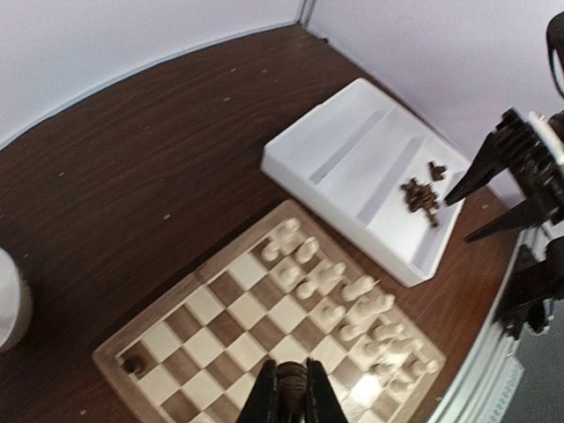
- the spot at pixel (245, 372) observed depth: 26.0 cm
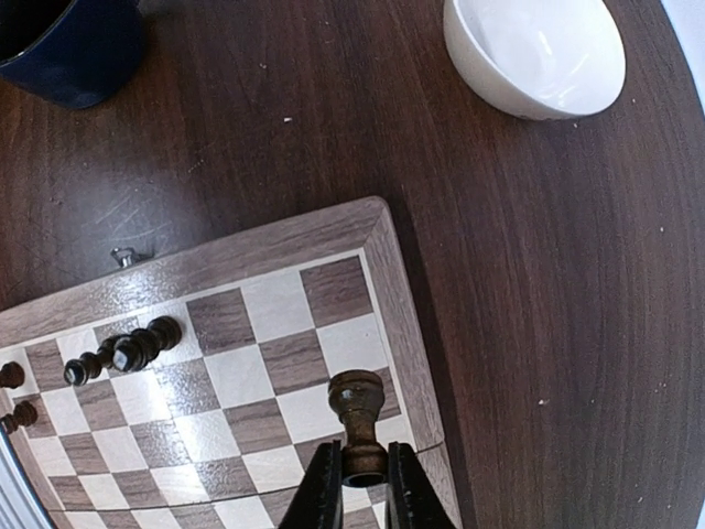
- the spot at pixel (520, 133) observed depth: 22.2 cm
